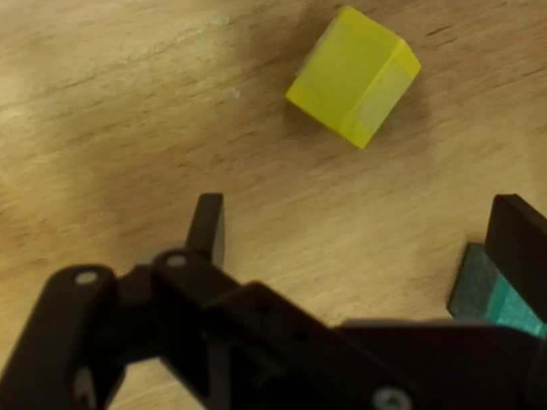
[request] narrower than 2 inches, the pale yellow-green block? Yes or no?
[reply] yes
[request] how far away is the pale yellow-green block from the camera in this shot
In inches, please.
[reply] 6.6 inches
